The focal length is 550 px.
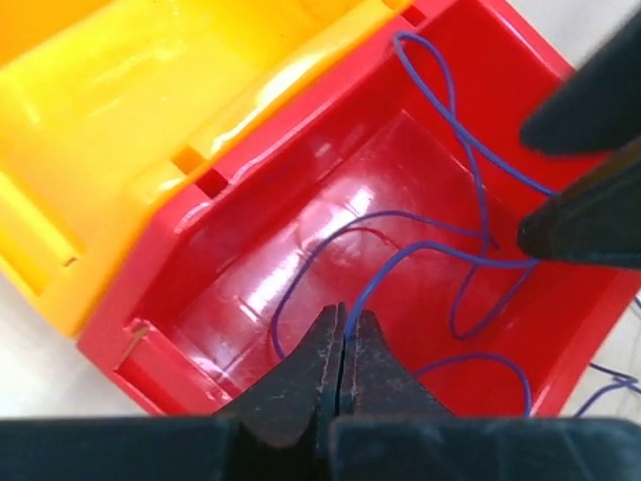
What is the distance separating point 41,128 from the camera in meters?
0.224

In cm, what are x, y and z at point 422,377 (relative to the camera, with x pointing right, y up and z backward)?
(4.2, -5.6, -22.0)

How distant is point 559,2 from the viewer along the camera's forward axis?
0.298 m

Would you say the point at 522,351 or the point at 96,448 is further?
the point at 522,351

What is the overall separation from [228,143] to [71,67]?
0.118 meters

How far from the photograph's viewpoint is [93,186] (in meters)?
0.221

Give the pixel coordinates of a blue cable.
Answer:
(451,96)

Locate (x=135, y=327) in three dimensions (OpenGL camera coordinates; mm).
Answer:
(-54, -26, -164)

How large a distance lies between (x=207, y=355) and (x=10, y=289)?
76 mm

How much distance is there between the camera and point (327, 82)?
0.167 metres

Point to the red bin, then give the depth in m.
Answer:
(193, 257), 0.167 m

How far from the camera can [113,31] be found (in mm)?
240

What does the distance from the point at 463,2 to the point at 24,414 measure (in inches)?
8.39

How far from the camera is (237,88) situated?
0.244 meters

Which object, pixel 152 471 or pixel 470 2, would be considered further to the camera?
pixel 470 2

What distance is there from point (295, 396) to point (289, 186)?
124 mm

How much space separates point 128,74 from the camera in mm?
237

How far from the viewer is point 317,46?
170 millimetres

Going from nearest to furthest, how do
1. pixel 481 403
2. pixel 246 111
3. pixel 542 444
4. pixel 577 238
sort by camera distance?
pixel 542 444
pixel 577 238
pixel 246 111
pixel 481 403
